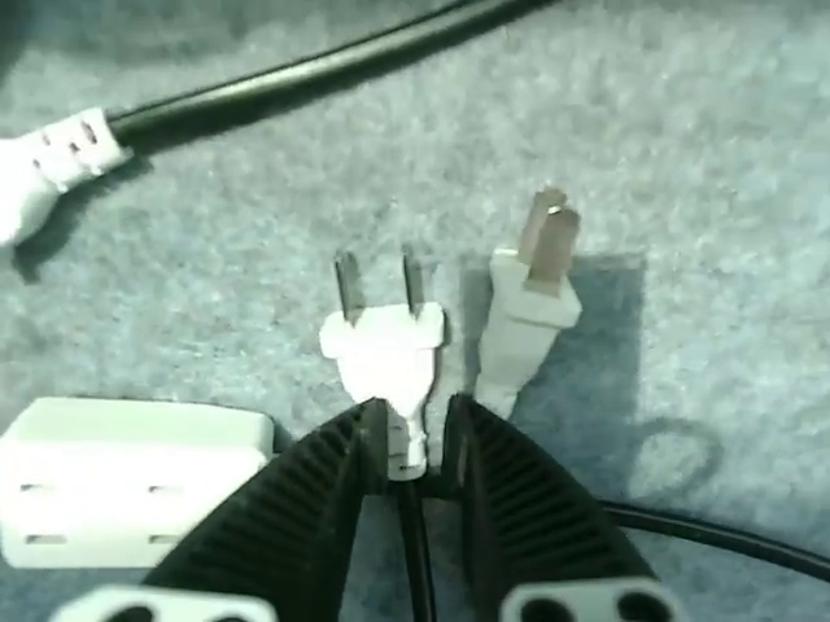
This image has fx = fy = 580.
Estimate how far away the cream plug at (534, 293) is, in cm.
12.6
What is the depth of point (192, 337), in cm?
12.7
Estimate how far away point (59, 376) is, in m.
0.129
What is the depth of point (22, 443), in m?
0.109
